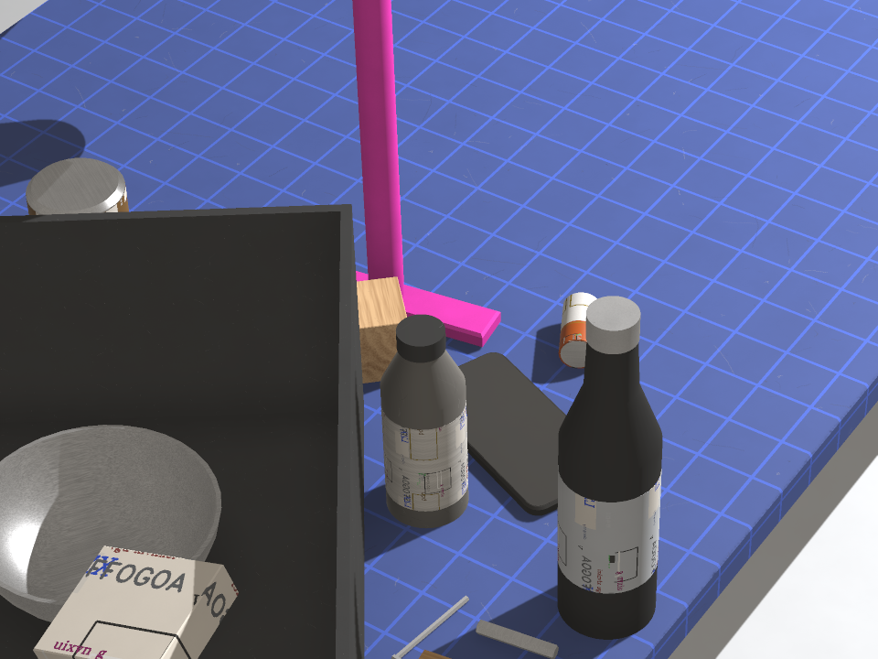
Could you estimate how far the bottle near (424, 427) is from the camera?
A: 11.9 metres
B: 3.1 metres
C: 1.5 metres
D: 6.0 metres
C
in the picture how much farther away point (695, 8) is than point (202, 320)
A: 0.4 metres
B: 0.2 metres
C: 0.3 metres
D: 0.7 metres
A
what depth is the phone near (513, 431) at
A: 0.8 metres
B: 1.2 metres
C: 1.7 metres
C
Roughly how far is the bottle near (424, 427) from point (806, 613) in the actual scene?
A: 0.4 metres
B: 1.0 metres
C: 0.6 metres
B
